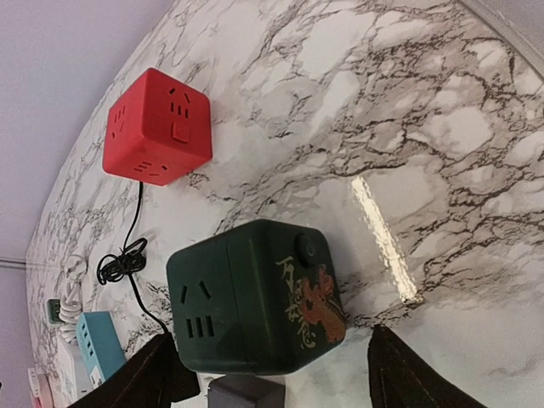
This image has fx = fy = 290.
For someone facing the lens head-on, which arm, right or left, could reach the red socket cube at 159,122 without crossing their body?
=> Right.
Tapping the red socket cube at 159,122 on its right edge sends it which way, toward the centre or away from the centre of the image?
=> Away from the centre.
